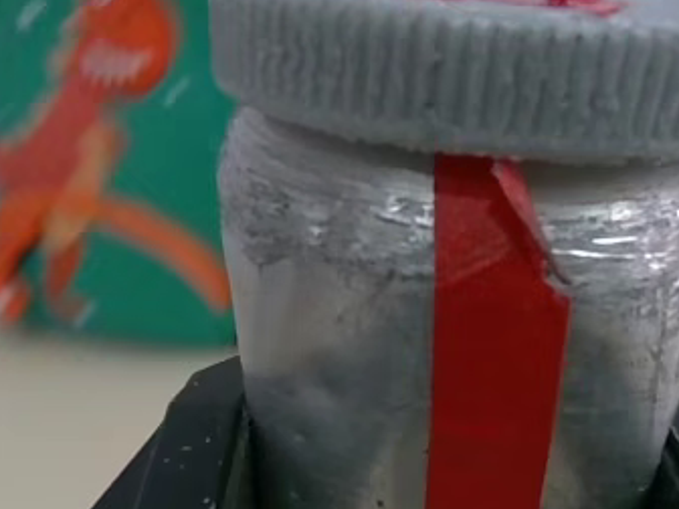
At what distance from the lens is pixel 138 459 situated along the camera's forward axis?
70mm

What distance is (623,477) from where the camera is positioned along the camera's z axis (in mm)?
66

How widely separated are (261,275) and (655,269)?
3.2 centimetres

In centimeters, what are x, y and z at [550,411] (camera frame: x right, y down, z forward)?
(1.6, 1.2, 6.1)

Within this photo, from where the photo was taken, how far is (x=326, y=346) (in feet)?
0.209

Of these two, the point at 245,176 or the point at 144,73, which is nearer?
the point at 245,176

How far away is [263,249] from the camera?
66 mm

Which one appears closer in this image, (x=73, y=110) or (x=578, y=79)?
(x=578, y=79)

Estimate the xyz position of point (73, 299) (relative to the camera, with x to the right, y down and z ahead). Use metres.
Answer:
(-0.144, 0.025, 0.437)

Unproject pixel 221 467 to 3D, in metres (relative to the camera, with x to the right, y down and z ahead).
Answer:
(-0.010, 0.019, 0.069)

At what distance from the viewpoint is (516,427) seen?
6.1cm

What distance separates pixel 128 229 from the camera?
0.413 metres

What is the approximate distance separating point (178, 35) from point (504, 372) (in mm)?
356

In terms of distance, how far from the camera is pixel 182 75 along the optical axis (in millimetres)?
388

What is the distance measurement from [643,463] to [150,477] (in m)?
0.043

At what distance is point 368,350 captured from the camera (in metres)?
0.062

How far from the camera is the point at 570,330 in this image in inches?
2.33

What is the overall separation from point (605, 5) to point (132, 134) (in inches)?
14.26

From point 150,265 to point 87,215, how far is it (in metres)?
0.043

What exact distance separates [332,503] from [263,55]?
0.038m

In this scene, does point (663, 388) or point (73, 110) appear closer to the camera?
point (663, 388)
